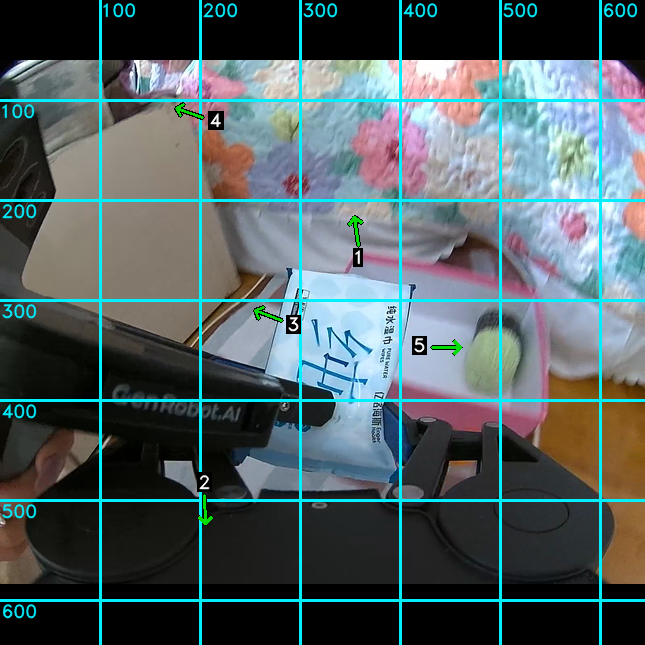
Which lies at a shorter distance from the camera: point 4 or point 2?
point 2
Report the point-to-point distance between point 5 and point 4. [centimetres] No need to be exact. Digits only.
56
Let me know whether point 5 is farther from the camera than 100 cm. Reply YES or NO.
NO
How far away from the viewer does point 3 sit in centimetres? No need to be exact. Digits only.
54
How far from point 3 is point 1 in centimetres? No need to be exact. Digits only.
25
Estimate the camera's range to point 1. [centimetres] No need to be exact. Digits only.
51
